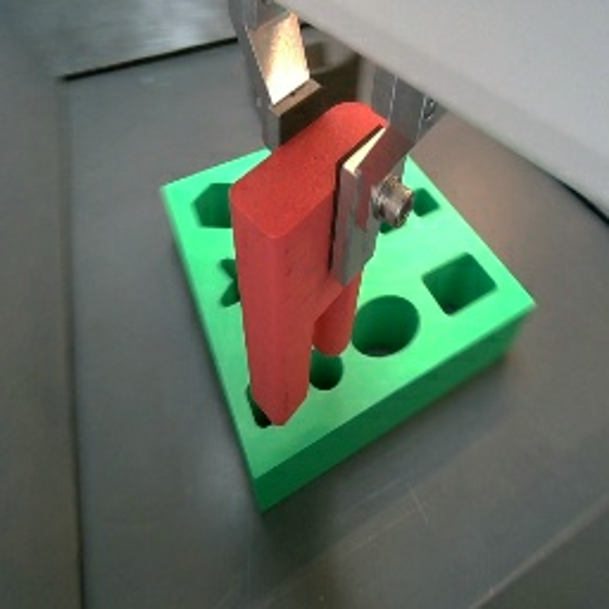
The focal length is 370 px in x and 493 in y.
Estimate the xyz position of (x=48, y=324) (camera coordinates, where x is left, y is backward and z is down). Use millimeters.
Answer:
(206, -306, 11)

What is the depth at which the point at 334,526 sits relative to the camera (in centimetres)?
24.9

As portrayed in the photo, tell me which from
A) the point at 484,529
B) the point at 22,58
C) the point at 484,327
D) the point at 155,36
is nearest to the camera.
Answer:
the point at 484,529

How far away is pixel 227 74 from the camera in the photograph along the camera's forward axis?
1.834 ft

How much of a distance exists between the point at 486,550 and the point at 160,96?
0.550m

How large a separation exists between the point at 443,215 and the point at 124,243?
31.0 centimetres

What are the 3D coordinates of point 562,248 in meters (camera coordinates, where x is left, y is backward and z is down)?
(-0.274, -0.381, -0.045)

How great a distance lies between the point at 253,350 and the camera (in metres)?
0.163

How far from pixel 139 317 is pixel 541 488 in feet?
1.101

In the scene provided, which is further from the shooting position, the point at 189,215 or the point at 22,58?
the point at 22,58

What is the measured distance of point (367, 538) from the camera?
0.805 ft

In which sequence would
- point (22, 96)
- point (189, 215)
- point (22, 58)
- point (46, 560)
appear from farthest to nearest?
point (22, 58) > point (22, 96) > point (189, 215) > point (46, 560)

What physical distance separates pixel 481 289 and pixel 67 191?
17.28 inches

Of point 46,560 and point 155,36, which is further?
point 155,36

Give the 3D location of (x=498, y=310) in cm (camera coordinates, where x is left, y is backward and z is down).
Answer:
(-15.0, -27.7, 0.2)

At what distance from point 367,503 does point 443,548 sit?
0.172 feet

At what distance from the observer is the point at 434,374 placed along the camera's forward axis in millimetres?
261

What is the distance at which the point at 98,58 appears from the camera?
555mm

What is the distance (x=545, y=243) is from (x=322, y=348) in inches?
12.21

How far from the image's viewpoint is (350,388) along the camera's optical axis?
244 millimetres

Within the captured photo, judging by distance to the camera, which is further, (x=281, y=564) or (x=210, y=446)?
(x=210, y=446)

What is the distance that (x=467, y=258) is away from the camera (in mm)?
309

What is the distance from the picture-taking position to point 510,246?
1.254ft
